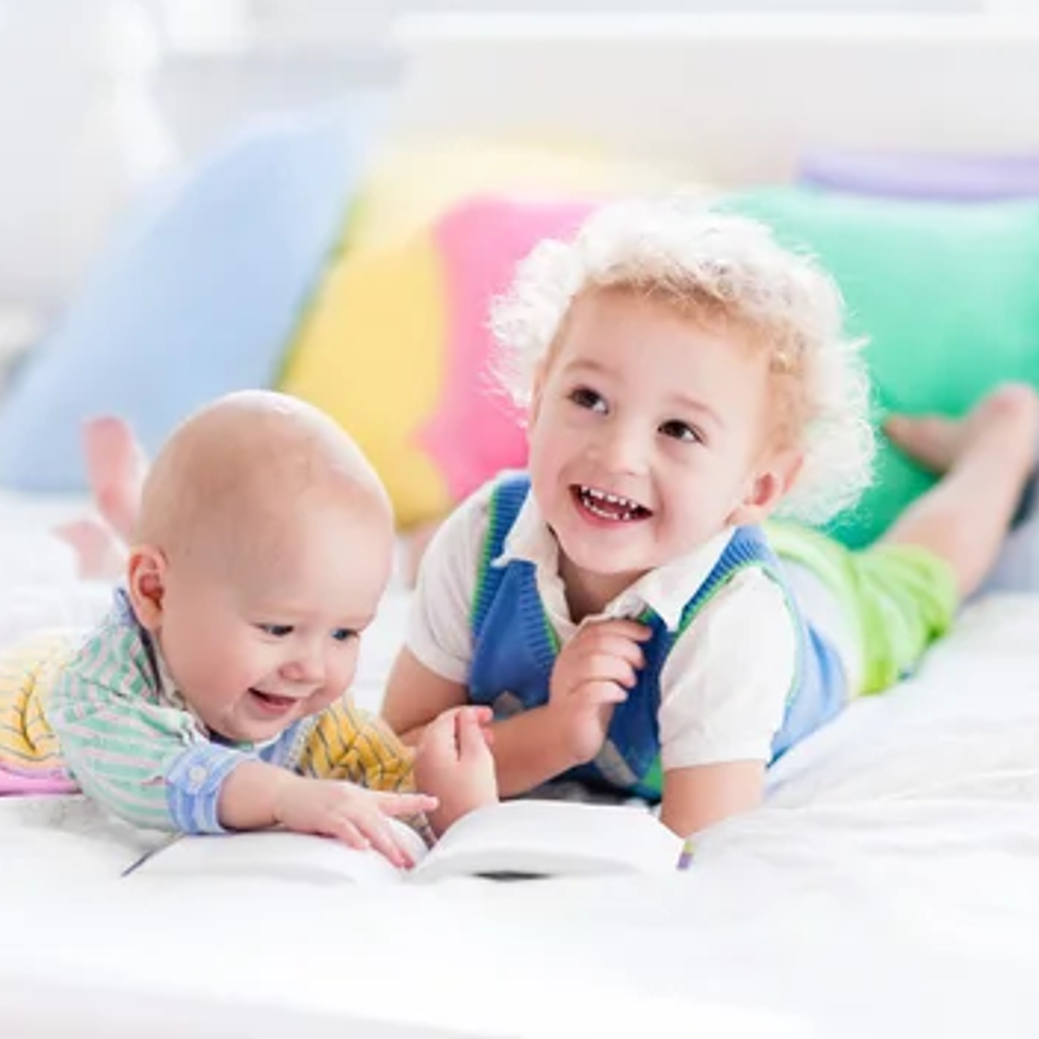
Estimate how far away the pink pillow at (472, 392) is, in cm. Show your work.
Edge pixels: (533, 198), (449, 501)
Real span ≈ 30.0 cm
Span in pixels = √((533 − 449)² + (501 − 198)²) = 314 px
Focal length ≈ 2440 px
Distance = focal length × real span / span in pixels = 2440 × 30.0 / 314 = 233.1 cm
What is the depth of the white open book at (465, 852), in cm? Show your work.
Edge pixels: (139, 863), (684, 845)
Real span ≈ 27.2 cm
Span in pixels = √((684 − 139)² + (863 − 845)²) = 545 px
Distance = focal length × real span / span in pixels = 2440 × 27.2 / 545 = 121.8 cm
